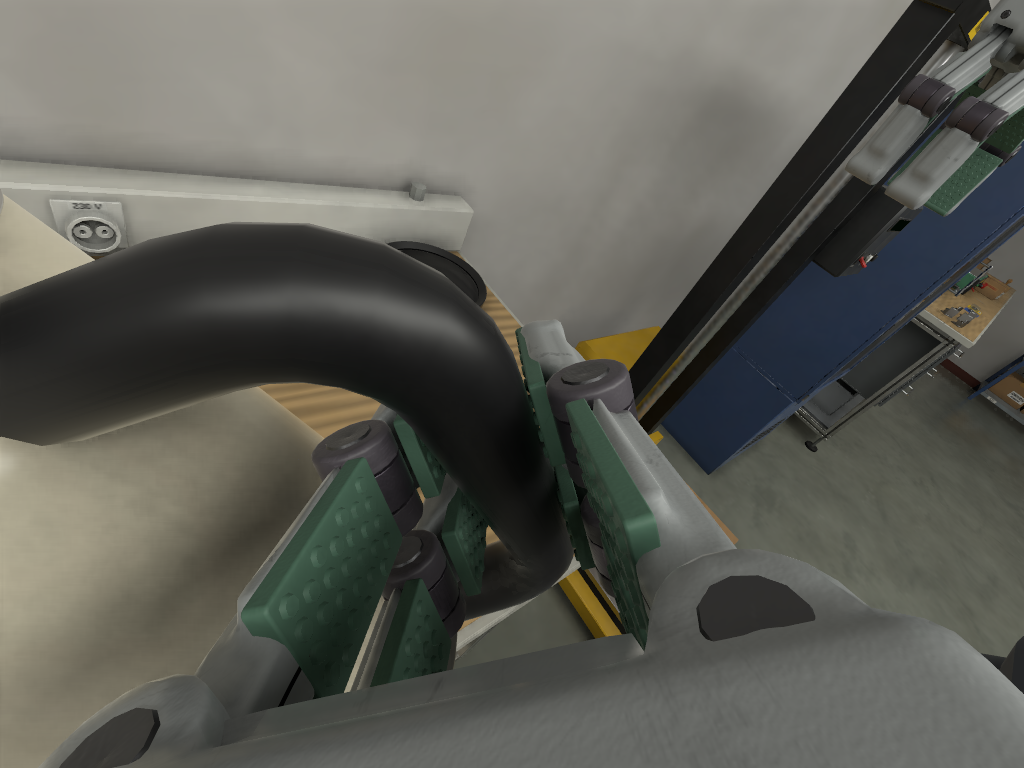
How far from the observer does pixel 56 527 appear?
7.1 centimetres

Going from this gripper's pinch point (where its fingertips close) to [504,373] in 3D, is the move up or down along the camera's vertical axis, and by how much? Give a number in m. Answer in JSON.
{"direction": "up", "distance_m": 0.017}

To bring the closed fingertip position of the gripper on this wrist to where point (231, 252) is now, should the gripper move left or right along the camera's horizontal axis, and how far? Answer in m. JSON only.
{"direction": "left", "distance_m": 0.033}

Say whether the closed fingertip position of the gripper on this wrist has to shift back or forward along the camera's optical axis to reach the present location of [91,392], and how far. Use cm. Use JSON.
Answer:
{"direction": "back", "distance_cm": 6.6}

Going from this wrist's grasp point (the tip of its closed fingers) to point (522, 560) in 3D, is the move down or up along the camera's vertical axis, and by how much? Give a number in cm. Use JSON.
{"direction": "down", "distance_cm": 3.7}

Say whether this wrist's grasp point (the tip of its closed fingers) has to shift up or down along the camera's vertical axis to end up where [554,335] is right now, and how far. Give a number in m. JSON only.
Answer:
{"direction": "up", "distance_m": 0.028}

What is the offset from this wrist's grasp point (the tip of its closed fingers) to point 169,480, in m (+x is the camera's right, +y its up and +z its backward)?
(-0.063, -0.003, 0.040)

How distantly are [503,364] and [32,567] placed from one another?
0.252 feet

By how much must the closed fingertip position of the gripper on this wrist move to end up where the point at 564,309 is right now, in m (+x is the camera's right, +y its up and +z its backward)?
(0.152, 0.227, -1.181)

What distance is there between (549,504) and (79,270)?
3.82 inches

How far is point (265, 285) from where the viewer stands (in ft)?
0.191

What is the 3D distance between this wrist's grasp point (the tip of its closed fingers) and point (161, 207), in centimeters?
59.4

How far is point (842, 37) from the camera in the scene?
1.108 metres

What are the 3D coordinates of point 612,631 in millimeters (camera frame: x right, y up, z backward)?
(280, -688, -1284)

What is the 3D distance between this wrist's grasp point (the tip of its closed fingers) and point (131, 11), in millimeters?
594

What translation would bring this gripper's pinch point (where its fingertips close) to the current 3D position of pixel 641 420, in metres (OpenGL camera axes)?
(0.444, -0.109, -1.445)

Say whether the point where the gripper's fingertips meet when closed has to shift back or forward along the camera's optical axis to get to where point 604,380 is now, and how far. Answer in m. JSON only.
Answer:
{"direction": "back", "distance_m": 0.046}

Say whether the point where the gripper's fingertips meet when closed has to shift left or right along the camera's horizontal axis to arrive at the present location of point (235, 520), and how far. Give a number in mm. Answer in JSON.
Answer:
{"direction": "left", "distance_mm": 58}

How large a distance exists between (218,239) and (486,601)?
142mm

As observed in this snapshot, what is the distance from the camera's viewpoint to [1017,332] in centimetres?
424.3
